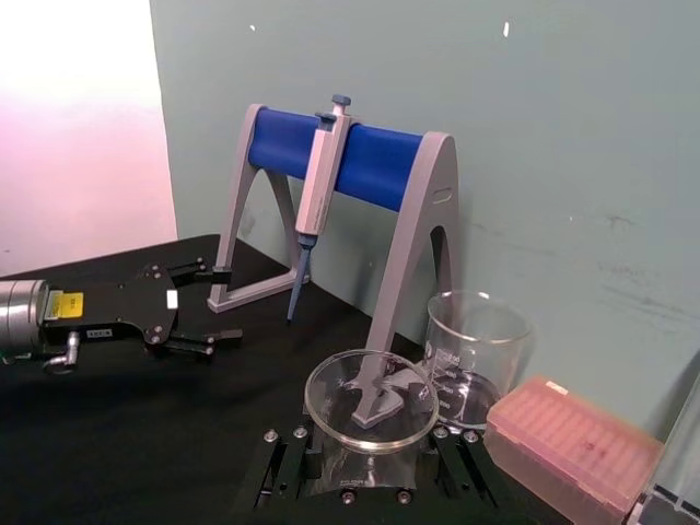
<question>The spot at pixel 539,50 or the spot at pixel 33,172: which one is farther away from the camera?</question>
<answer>the spot at pixel 33,172</answer>
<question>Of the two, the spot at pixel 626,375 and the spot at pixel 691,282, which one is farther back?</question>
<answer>the spot at pixel 626,375</answer>
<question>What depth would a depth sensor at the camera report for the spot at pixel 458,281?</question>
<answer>45.8 cm</answer>
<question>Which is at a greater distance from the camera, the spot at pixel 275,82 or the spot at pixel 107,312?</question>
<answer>the spot at pixel 275,82</answer>
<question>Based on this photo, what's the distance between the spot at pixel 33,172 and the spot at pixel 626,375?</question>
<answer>105.2 cm</answer>
